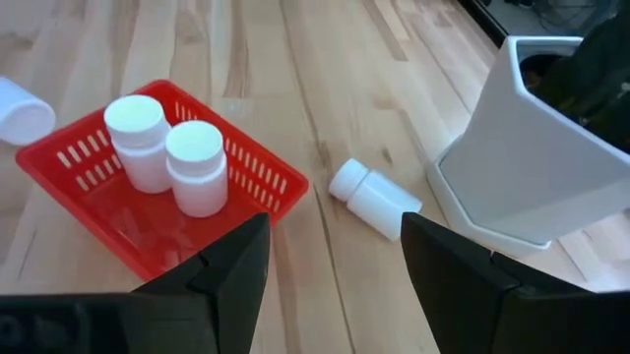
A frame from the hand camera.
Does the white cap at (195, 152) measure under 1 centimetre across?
no
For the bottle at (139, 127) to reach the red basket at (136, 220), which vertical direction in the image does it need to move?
down
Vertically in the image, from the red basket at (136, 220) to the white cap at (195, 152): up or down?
up
